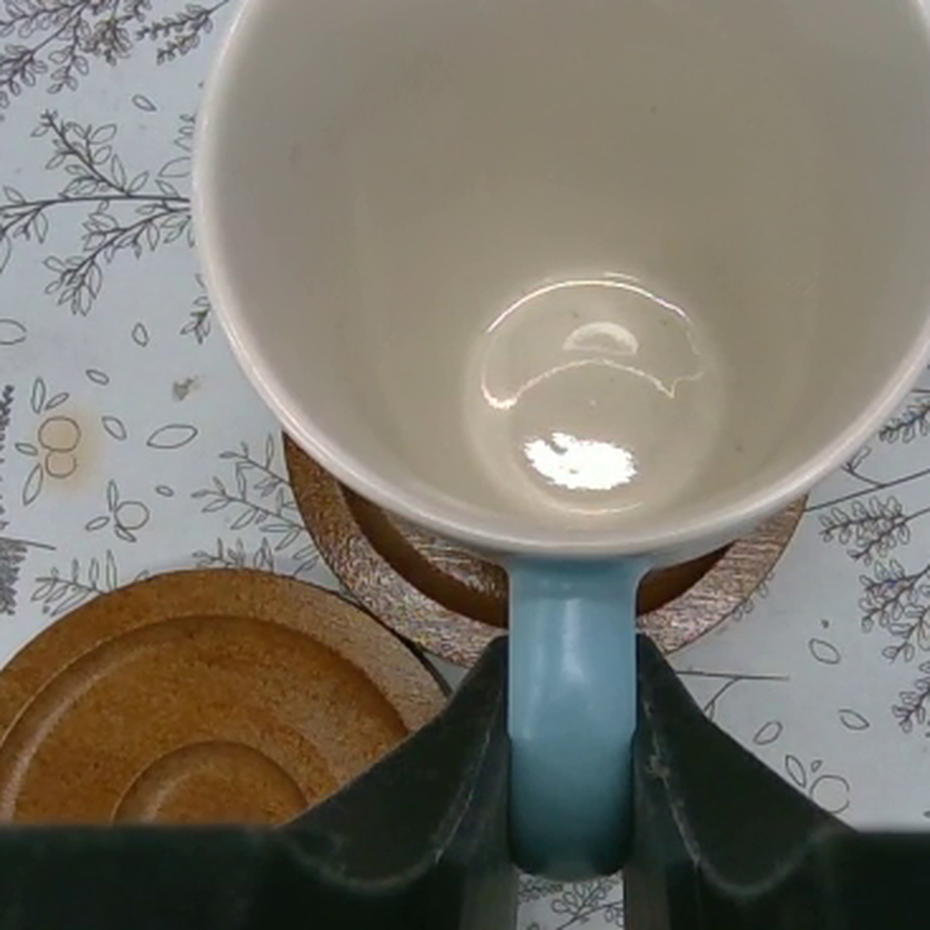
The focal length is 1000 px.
Q1. How far forward must the end effector still travel before its fingertips draw even with the light blue cup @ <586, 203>, in inches?
A1. 2.4 in.

Q2. Must the jaws be moved left so they line up with the coaster @ <196, 695>? Yes or no?
A2. Yes.

Q3. how far in front of the tool tip is the coaster @ <196, 695>, along the approach
(Unit: inches)
A3. 0.8 in.

